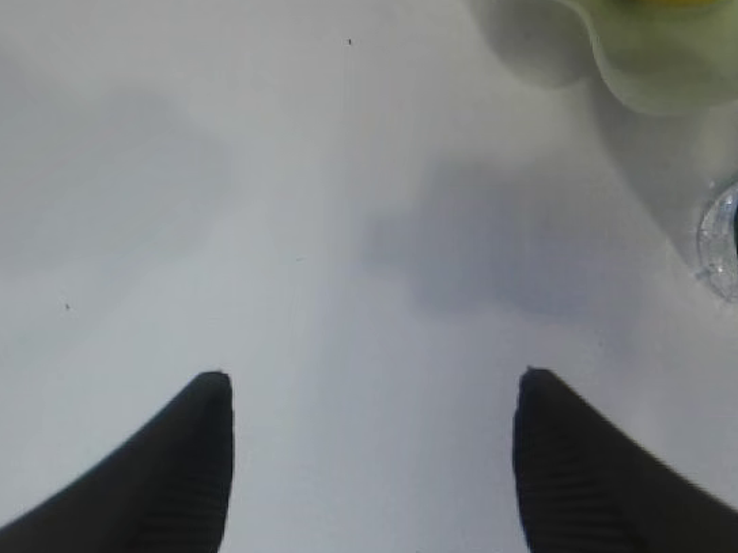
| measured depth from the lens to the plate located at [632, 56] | 27.2 centimetres |
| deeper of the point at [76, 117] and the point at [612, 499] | the point at [76, 117] |
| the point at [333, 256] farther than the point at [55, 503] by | 18.0 centimetres |
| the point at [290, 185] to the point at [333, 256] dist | 3.2 centimetres |
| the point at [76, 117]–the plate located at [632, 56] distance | 22.2 centimetres |
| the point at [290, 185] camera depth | 25.9 centimetres |
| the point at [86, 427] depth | 24.5 centimetres |
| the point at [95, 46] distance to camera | 25.5 centimetres |
